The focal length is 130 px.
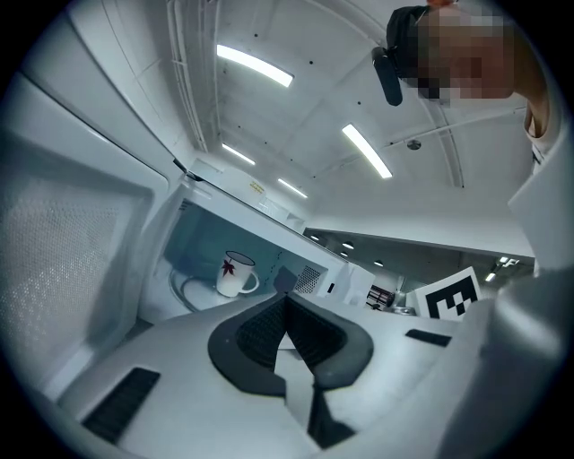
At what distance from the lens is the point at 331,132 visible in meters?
2.681

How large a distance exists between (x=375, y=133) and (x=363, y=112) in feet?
1.630

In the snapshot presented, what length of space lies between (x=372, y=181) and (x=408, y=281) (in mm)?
3903

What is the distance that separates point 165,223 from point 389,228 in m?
3.717

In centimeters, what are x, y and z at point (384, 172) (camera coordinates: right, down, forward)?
(166.9, -95.9, 194.6)

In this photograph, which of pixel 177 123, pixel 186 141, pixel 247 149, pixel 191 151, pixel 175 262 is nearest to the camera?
pixel 175 262

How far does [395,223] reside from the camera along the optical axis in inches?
105.34

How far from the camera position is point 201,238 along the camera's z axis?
37.4 cm

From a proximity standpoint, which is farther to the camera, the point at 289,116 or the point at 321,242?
the point at 321,242

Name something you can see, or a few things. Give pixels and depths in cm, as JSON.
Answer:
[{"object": "white cup", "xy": [236, 274], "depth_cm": 27.8}]

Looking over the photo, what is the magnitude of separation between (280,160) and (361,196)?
3.130 m

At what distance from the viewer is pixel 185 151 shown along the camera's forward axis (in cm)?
346.3

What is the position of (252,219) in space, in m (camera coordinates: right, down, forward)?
(-0.049, -0.013, 0.187)

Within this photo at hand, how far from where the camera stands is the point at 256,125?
3.422 meters

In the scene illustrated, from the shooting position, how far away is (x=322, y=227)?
4.899 m

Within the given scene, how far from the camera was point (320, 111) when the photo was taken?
2.281 metres

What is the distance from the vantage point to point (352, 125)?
4.898ft

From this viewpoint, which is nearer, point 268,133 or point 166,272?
point 166,272
